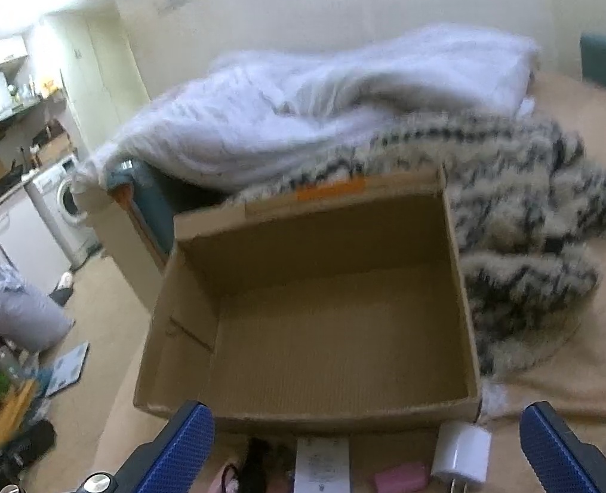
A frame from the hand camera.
**Question:** the depth at the cardboard box near (313,316) (centimeters)?
**Answer:** around 39.0 cm

**Question:** Let me check the distance from the patterned blanket near (522,244) to the cardboard box near (313,316). In centimeters, please.
**Answer:** around 23.4 cm

**Question:** Distance of the point at (494,107) from camera < 30 cm? (yes/no)
**Answer:** no

**Question:** need distance the point at (475,374) to the point at (476,39)
In centimeters, please.
**Answer:** around 127.0 cm

**Question:** depth from camera for the point at (553,102)
In centimeters, please.
**Answer:** around 91.7 cm

**Question:** Depth reading at the patterned blanket near (522,244) (centimeters)?
**Answer:** around 32.5 cm

**Question:** Do you think the point at (267,459) or the point at (476,39) is closer to the camera?
**Answer:** the point at (267,459)

**Question:** Guess how far the point at (392,46) is from the lens. In centimeters, please.
**Answer:** around 125.7 cm

